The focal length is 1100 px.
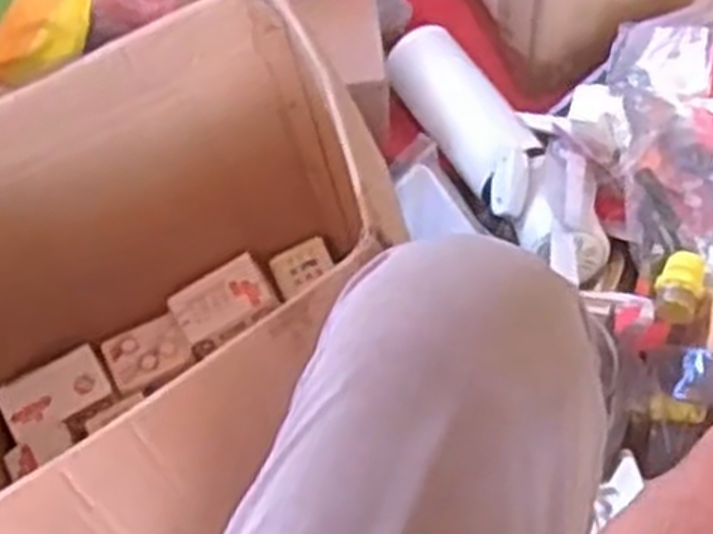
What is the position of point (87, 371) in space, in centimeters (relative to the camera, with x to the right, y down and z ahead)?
(-21.5, 8.4, 89.8)

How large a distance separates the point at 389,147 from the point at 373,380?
2.121 feet

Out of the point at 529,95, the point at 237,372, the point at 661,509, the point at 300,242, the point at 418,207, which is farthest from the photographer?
the point at 529,95

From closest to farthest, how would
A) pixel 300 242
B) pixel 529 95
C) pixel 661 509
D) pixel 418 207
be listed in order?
pixel 661 509 < pixel 300 242 < pixel 418 207 < pixel 529 95

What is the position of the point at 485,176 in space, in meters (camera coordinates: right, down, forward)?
(0.119, -0.084, 1.010)

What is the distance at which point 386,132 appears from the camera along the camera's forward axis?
3.519ft

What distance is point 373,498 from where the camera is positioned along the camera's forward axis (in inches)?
17.17

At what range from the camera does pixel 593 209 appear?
0.94 m

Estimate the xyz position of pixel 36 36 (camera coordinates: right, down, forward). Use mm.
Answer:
(-304, -219, 1081)

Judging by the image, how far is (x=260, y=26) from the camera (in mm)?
727

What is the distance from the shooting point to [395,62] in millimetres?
1060

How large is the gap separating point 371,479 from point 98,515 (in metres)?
0.20

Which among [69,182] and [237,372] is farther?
[69,182]

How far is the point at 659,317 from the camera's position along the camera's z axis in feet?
2.84

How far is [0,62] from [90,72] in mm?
418

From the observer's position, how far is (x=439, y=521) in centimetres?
43.1

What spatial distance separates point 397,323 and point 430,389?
0.03 m

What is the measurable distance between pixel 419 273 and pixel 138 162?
386mm

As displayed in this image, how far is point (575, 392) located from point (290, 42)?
0.35 m

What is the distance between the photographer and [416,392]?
17.57 inches

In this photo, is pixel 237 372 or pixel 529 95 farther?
pixel 529 95

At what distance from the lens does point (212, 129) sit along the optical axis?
80.5cm
